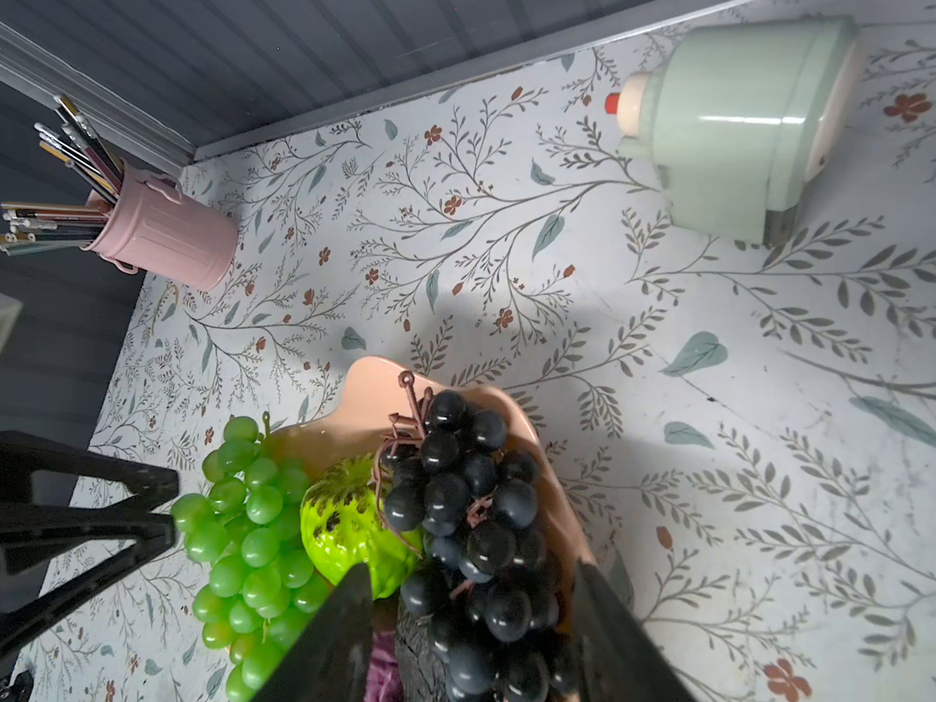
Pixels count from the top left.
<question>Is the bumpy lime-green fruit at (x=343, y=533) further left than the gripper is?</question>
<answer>Yes</answer>
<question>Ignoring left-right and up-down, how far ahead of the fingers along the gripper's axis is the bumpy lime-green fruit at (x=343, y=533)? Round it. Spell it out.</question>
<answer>Eight centimetres</answer>
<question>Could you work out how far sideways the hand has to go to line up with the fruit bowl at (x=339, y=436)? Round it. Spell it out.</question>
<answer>Nine centimetres to the left</answer>
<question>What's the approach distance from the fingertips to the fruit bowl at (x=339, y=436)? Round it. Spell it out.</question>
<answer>Fifteen centimetres</answer>
